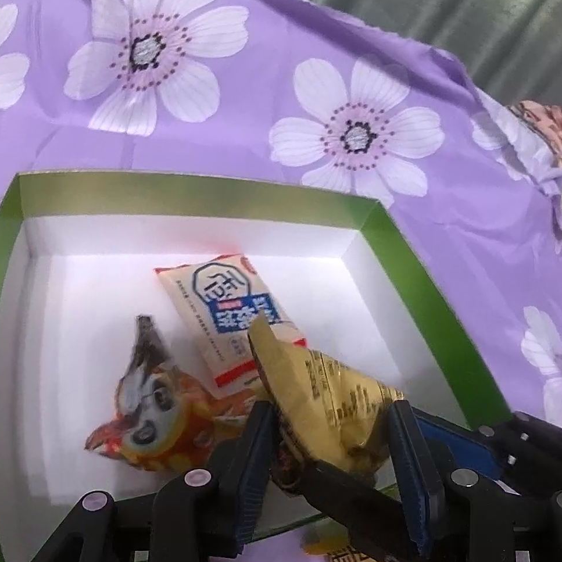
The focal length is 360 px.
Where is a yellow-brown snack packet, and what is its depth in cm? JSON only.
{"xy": [333, 408], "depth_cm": 11.5}
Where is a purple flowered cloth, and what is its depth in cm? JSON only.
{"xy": [349, 96], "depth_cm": 40.5}
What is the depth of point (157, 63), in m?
0.296
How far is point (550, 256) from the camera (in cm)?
62.5
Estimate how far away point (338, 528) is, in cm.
17.5
